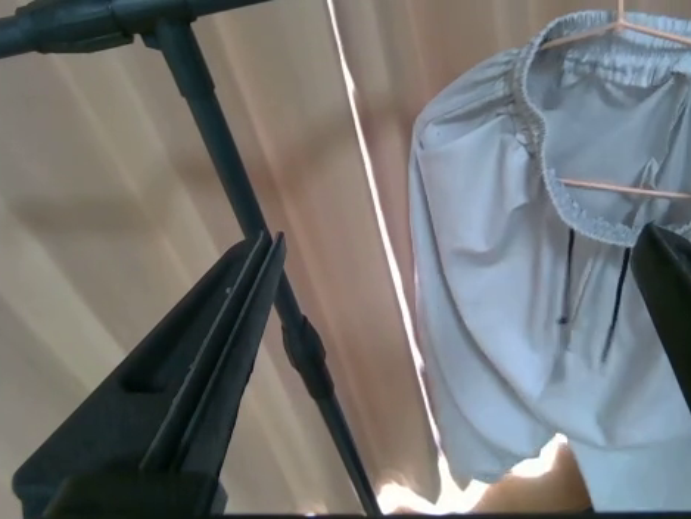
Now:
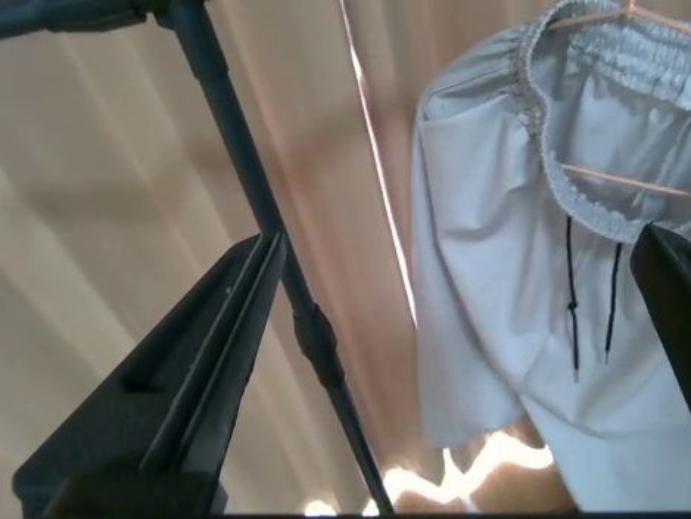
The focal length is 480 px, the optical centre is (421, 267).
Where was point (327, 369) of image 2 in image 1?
[316, 380]
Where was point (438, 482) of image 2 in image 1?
[434, 500]
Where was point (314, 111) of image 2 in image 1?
[304, 124]
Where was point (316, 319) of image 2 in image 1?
[304, 331]
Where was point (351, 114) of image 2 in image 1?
[341, 121]
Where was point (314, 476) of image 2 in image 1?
[306, 488]
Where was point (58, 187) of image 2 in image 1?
[47, 201]
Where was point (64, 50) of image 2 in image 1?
[54, 65]
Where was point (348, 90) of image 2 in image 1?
[338, 100]
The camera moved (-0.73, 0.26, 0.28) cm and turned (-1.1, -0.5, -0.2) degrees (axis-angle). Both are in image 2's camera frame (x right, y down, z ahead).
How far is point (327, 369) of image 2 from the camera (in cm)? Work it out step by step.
Same point in image 1: (316, 380)
Lens distortion: small
Corrected for the turn = (316, 380) rotated by (1.1, 0.5, 0.2) degrees = (320, 370)
Disparity in x = 320 − 327 = -7 px, too small to triangulate
Estimated depth ≈ 45.2 cm
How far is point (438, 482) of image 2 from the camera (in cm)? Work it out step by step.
Same point in image 1: (434, 500)
Lens distortion: small
Corrected for the turn = (434, 500) rotated by (1.1, 0.5, 0.2) degrees = (437, 489)
Disparity in y = 489 − 482 = 7 px, too small to triangulate
Estimated depth ≈ 111.0 cm
